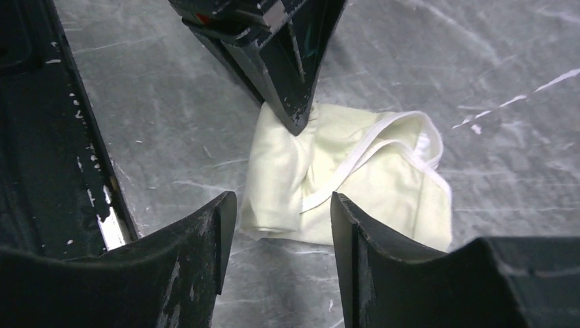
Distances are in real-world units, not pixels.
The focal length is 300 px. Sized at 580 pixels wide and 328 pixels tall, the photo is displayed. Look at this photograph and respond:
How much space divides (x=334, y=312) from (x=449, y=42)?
0.765 ft

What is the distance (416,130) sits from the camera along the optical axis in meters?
0.211

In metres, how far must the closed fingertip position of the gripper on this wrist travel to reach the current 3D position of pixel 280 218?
0.023

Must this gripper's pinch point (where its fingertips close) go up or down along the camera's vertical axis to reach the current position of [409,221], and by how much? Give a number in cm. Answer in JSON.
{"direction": "down", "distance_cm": 2.0}

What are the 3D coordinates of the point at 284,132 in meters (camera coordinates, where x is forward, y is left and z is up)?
(0.184, 0.006, 0.019)

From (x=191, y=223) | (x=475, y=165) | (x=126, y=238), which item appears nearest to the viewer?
(x=191, y=223)

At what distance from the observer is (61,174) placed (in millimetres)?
173

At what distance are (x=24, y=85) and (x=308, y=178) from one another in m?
0.184

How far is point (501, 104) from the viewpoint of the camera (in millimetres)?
245

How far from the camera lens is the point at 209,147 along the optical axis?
0.194 metres

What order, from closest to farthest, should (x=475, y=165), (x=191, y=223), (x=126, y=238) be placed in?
(x=191, y=223), (x=126, y=238), (x=475, y=165)

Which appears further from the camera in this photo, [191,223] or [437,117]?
[437,117]

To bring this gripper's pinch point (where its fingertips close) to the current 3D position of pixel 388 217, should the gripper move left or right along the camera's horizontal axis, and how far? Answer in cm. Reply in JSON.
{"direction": "right", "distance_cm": 6.7}

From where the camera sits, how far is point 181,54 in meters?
0.205

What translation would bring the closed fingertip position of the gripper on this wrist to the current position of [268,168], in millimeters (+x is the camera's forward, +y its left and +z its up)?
(22, 10, 15)

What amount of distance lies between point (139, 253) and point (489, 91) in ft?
0.909

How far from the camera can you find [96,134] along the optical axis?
18.3 cm

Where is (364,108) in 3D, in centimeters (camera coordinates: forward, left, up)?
(22.1, -5.2, 4.1)

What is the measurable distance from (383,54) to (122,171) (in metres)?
0.205

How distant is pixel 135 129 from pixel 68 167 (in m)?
0.043

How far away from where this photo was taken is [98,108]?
18.7cm

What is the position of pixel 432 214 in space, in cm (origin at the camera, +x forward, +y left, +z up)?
(19.4, -9.0, -3.4)

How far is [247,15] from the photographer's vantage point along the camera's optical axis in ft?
0.347

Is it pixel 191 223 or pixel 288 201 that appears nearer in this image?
pixel 191 223

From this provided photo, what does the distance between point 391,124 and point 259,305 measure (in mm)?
145

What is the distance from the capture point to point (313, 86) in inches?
6.95
